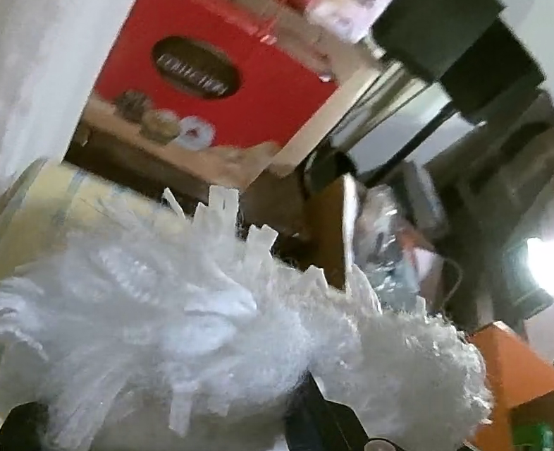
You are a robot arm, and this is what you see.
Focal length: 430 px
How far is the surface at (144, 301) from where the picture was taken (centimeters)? 10.2 cm.
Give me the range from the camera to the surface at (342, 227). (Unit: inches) 27.5 in.
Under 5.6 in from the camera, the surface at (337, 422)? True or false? True.
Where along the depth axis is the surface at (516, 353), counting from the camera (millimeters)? 374 mm.
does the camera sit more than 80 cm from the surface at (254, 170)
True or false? False.
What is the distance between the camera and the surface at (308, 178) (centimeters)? 95.1 cm.
